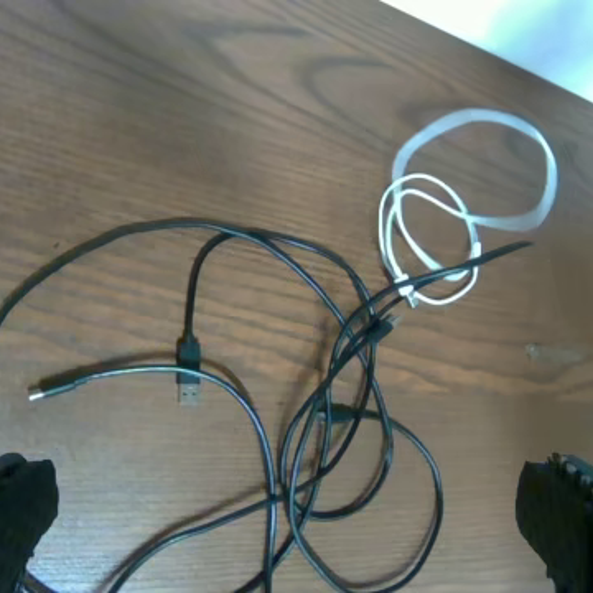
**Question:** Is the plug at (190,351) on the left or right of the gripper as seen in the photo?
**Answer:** left

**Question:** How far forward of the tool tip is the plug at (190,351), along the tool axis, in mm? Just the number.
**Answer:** 230

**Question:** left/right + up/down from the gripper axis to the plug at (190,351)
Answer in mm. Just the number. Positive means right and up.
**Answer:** -66, -116

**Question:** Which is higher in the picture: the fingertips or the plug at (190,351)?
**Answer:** the plug at (190,351)

